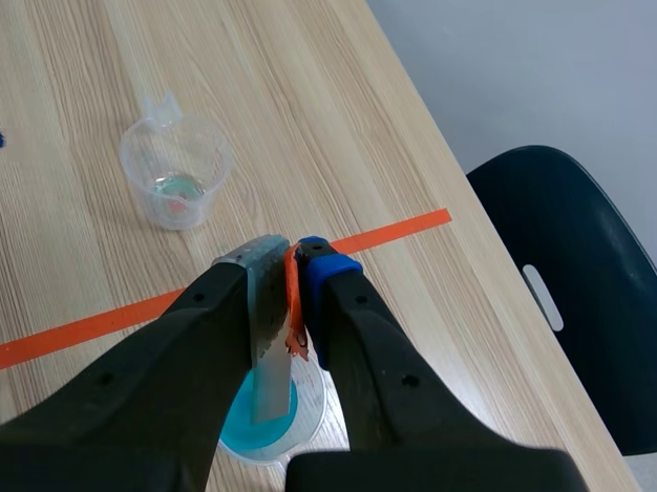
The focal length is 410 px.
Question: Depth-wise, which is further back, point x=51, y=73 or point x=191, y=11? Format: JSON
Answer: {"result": "point x=191, y=11"}

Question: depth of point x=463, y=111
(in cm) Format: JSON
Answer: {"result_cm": 106}

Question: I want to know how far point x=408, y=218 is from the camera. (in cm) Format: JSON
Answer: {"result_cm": 53}

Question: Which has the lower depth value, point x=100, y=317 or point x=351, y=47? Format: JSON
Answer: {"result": "point x=100, y=317"}

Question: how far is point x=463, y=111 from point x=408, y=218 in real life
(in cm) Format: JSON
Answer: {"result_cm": 66}

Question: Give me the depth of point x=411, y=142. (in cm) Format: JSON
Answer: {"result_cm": 58}

